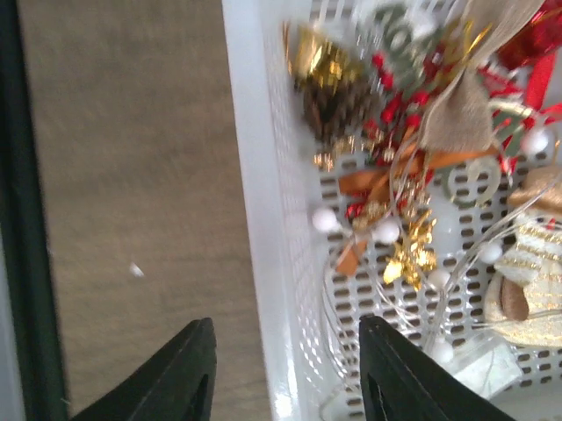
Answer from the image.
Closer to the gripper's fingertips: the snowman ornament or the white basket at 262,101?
The white basket.
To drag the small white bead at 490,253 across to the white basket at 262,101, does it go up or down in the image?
Up.
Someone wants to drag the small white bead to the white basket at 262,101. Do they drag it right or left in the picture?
Left.
